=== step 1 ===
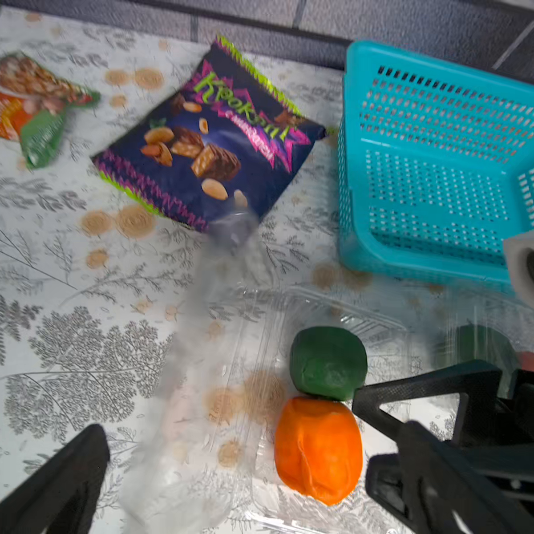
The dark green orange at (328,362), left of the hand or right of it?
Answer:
right
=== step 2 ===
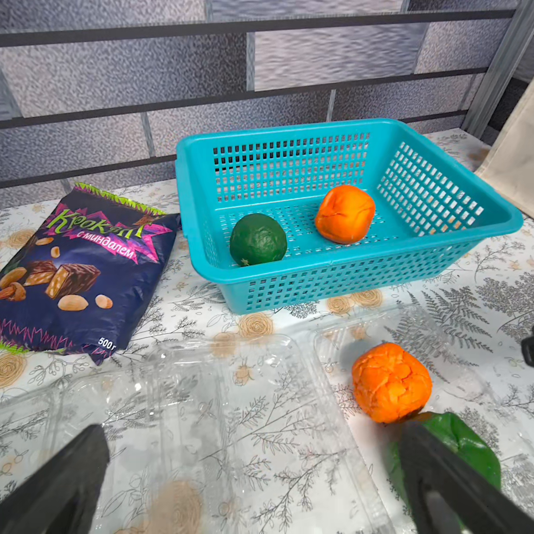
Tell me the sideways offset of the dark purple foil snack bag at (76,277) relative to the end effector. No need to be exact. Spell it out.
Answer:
left: eighteen centimetres
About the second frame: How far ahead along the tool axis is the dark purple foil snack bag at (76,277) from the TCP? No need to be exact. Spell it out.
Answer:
twenty-one centimetres
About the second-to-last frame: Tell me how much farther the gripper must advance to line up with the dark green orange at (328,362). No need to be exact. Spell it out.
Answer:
thirteen centimetres
